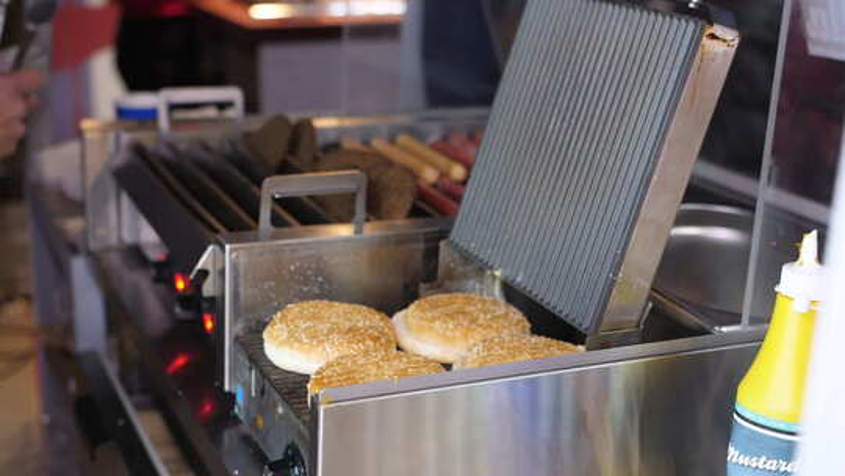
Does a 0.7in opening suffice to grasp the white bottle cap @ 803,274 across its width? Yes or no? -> no
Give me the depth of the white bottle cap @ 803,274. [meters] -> 1.273m or so.
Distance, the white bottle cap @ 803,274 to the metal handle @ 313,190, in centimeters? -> Looks like 52.6cm.
